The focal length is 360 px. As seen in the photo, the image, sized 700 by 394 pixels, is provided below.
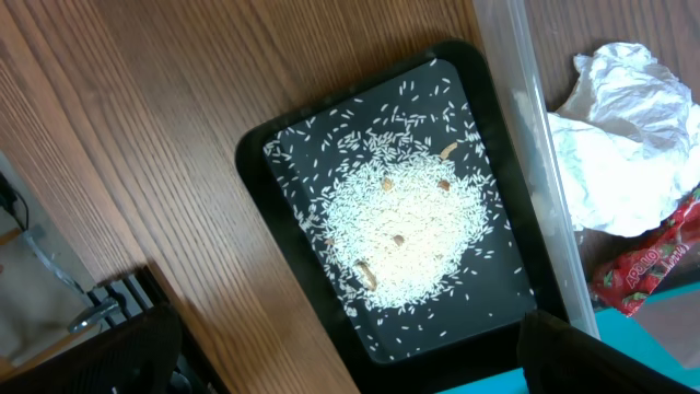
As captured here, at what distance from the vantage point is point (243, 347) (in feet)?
1.191

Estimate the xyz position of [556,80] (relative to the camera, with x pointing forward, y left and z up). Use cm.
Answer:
(26.8, -15.6, 8.9)

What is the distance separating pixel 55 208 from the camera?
0.324m

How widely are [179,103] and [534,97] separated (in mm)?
260

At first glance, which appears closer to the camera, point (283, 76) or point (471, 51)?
point (471, 51)

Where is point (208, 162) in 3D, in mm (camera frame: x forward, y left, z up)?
(304, 123, 30)

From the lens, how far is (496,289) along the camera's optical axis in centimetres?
32.4

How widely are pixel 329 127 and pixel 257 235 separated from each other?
119mm

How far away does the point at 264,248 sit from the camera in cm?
32.7

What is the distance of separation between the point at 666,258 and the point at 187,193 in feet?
1.272

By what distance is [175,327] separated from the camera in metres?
0.094

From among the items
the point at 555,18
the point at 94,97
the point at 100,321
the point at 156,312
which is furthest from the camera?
the point at 100,321

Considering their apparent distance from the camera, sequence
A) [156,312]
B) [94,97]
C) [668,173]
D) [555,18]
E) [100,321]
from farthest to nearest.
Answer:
1. [100,321]
2. [94,97]
3. [555,18]
4. [668,173]
5. [156,312]

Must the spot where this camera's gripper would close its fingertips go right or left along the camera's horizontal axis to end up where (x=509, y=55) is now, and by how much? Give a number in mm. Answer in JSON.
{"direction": "right", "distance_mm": 95}

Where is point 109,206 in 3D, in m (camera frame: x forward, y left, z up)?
(0.321, 0.220, -0.007)

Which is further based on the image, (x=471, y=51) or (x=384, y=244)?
(x=384, y=244)

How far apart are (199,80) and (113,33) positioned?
7.4cm

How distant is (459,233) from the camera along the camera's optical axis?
1.008ft

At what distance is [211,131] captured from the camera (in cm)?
29.5

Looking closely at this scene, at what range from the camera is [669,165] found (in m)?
0.221

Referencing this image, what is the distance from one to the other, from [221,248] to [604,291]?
329 mm

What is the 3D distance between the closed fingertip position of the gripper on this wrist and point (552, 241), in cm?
20.0

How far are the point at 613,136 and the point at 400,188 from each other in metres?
0.148

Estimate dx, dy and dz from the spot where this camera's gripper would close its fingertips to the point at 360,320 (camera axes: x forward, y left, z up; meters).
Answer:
(0.247, -0.010, -0.084)

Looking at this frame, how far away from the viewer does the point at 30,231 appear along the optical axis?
1.235 metres

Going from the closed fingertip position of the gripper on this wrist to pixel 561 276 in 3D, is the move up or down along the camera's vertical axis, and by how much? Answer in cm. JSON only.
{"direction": "down", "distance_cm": 2.1}

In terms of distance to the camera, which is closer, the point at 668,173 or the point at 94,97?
the point at 668,173
